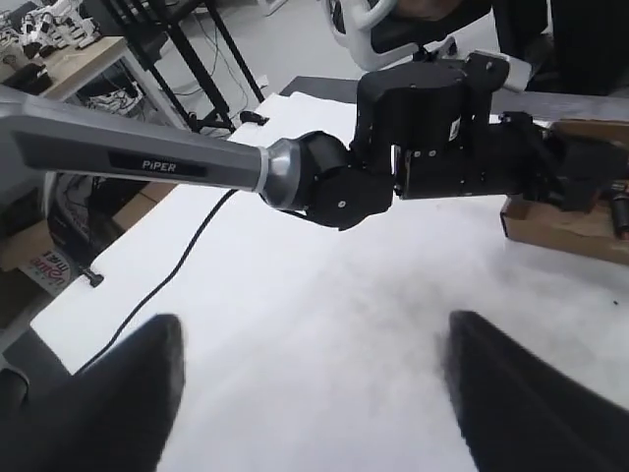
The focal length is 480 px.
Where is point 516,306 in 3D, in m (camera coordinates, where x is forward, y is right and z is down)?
(0.464, 0.190, 0.087)

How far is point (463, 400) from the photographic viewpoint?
0.361 feet

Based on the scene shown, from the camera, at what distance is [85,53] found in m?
1.74

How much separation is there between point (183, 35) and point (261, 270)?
5.974 ft

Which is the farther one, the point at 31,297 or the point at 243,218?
the point at 31,297

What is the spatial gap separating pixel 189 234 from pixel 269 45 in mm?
2569

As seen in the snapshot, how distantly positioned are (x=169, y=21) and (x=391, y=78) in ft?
6.29

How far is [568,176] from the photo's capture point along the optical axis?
1.232ft

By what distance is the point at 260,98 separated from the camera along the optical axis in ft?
8.56

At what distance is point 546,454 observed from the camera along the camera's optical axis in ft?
0.25

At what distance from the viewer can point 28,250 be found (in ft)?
6.08

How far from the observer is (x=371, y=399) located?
1.483ft

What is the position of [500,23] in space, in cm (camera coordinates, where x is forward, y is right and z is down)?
(142.7, 53.9, -56.3)

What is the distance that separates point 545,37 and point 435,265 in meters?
1.51

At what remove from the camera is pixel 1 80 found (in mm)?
1654

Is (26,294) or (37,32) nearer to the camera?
(37,32)

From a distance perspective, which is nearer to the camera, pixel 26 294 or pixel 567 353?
pixel 567 353

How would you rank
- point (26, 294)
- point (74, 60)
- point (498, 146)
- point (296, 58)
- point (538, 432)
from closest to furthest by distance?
point (538, 432) → point (498, 146) → point (74, 60) → point (26, 294) → point (296, 58)

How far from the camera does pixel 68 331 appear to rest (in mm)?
694

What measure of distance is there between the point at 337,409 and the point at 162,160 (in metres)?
0.28

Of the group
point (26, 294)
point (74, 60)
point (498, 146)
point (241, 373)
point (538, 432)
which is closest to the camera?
point (538, 432)

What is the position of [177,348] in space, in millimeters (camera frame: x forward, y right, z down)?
(116, -33, 32)
